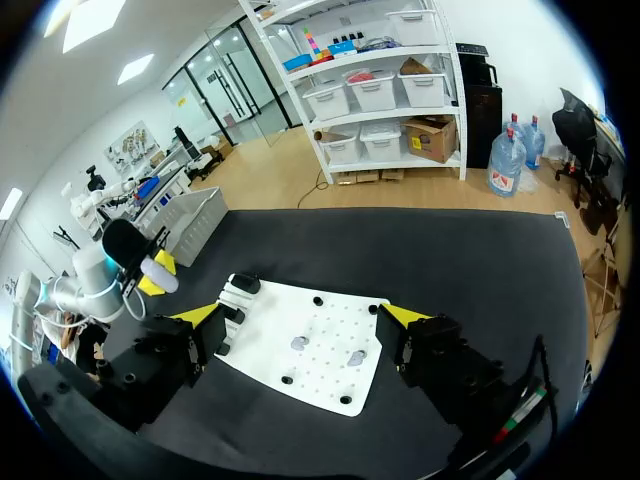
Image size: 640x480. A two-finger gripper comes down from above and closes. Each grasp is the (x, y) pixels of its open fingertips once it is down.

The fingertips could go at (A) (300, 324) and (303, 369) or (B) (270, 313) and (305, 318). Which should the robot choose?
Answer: A

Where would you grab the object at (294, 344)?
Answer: [[290, 348], [316, 342]]

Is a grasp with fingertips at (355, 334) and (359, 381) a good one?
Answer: Yes

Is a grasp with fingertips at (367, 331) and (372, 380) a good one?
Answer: No

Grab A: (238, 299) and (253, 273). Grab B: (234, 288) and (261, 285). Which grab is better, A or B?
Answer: A

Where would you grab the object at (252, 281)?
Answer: [[239, 301], [255, 273]]

